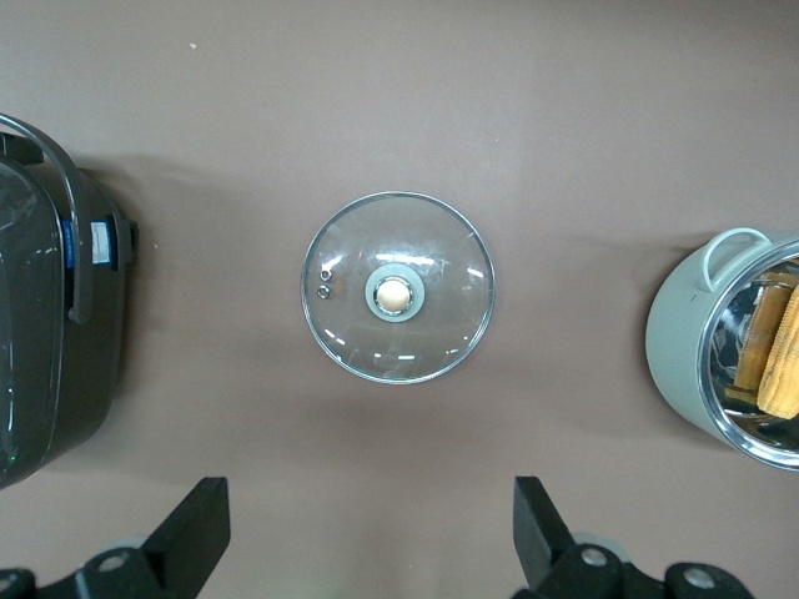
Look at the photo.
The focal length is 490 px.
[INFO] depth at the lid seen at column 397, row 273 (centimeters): 57
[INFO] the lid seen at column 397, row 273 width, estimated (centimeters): 24
